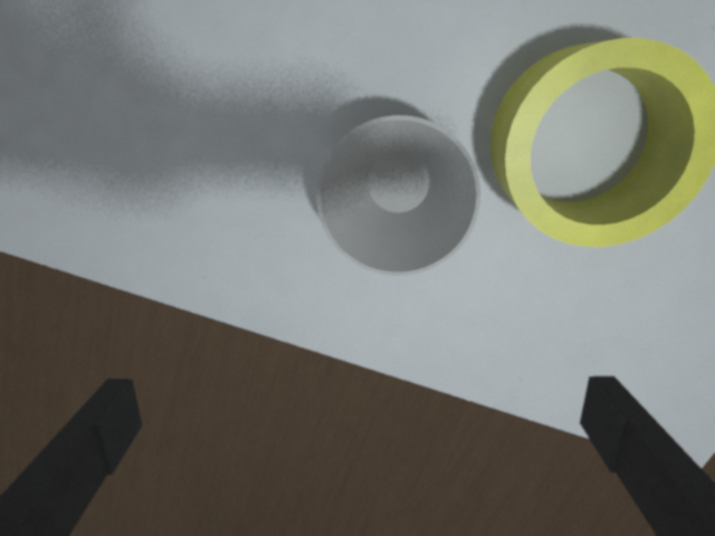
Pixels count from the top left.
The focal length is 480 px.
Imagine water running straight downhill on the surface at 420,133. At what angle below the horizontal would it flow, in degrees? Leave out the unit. 63
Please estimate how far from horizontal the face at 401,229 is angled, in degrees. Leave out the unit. 62
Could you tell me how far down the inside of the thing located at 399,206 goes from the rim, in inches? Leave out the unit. 1.7
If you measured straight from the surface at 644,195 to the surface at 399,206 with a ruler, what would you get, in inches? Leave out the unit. 5.3
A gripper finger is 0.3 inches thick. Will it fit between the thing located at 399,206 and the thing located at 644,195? Yes.
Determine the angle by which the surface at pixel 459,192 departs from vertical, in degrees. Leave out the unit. 27
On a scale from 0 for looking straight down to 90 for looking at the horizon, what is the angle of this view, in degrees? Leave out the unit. 23
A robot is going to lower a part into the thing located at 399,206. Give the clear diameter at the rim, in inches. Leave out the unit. 3.2
